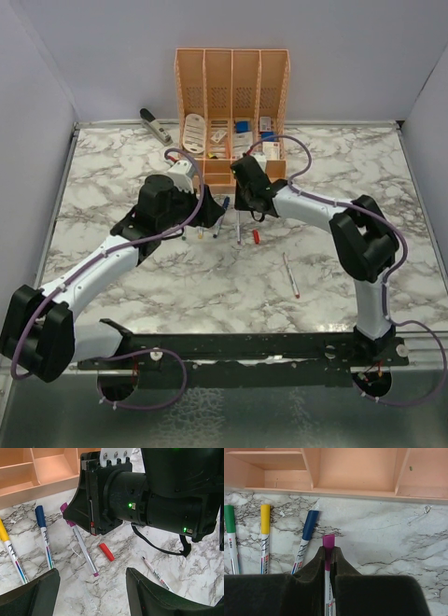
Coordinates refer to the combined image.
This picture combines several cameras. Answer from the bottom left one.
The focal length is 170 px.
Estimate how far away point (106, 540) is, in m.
0.358
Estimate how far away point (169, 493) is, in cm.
13.0
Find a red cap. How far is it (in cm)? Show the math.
Pixel: (106, 551)
Edge pixels: (100, 543), (113, 560)
Apparent size = √((113 − 100)² + (560 − 543)²) = 21 px
Real size ≈ 4.3 cm
Depth = focal length × real size / apparent size = 170 × 4.3 / 21 = 34.8 cm
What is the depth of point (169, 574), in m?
0.409
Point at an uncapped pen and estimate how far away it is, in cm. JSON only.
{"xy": [154, 573], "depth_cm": 38.8}
